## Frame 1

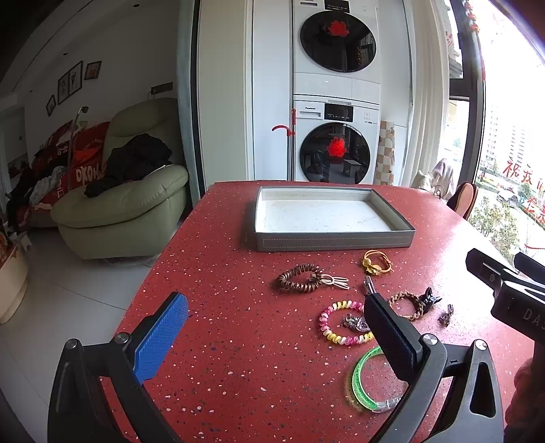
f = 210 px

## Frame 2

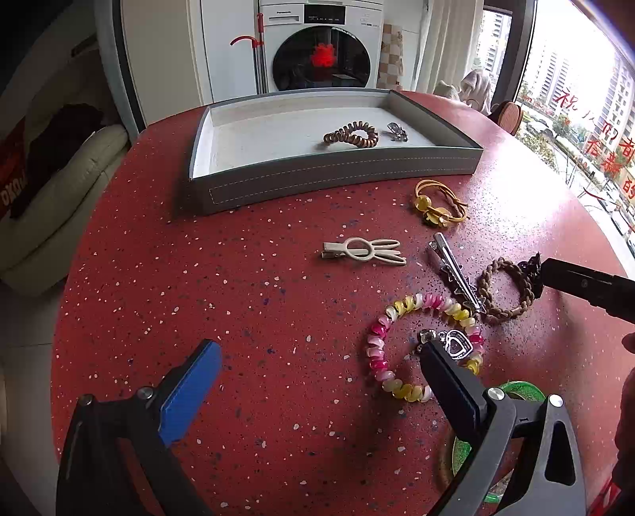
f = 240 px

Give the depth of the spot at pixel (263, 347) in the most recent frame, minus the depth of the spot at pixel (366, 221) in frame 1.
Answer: -28.8 centimetres
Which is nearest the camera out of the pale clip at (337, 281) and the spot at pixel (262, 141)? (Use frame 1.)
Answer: the pale clip at (337, 281)
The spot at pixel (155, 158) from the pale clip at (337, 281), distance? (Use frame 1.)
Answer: 127.6 centimetres
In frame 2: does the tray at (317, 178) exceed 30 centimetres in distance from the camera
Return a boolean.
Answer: false
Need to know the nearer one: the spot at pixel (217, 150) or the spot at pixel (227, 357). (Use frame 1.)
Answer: the spot at pixel (227, 357)
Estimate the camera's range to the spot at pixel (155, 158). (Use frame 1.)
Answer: 109.5 centimetres
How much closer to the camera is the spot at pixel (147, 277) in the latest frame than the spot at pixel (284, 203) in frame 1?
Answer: 34.5 centimetres
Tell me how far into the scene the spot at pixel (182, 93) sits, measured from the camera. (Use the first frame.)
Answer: 88.6 centimetres
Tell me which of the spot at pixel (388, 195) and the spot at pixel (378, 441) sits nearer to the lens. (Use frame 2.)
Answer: the spot at pixel (378, 441)
